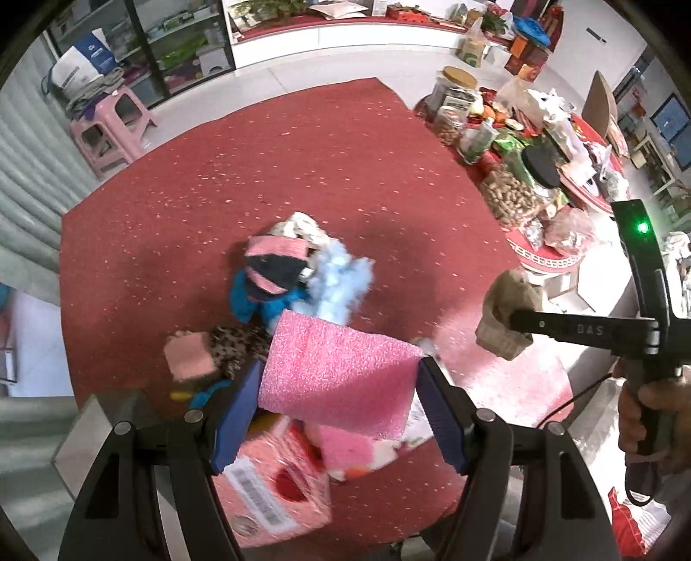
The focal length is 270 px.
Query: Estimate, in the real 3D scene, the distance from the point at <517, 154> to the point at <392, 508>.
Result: 70.0 cm
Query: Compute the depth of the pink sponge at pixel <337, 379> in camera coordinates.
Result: 10.9 cm
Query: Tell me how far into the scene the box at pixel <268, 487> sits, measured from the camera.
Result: 12.9 cm
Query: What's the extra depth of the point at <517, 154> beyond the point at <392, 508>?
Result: 18.2 cm
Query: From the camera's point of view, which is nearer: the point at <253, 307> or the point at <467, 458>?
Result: The point at <467, 458>
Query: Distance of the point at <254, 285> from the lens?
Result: 24.0 cm
